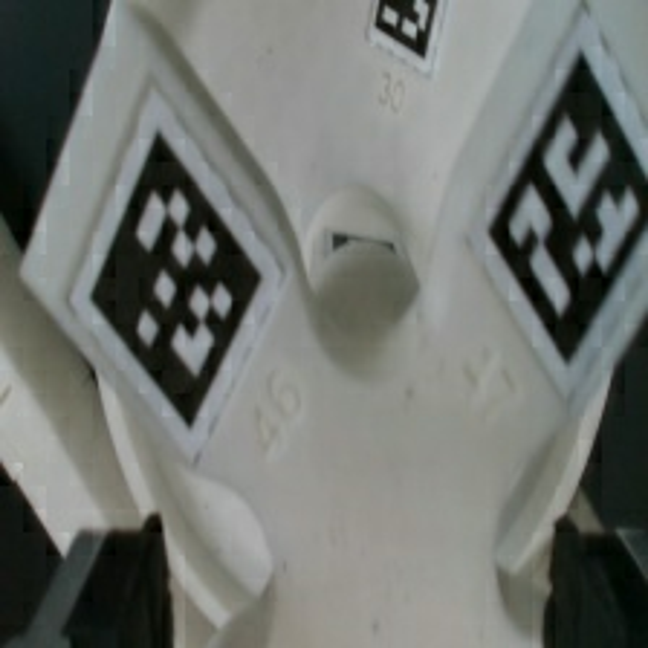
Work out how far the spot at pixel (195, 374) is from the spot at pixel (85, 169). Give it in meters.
Around 0.024 meters
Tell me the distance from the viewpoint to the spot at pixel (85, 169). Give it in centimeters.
Around 7.1 centimeters
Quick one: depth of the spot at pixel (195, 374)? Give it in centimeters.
Around 7.6 centimeters
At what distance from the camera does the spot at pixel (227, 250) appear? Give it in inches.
Around 2.9 inches
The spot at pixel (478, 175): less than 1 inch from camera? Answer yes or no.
No
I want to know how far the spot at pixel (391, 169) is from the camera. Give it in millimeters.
Around 178 millimeters
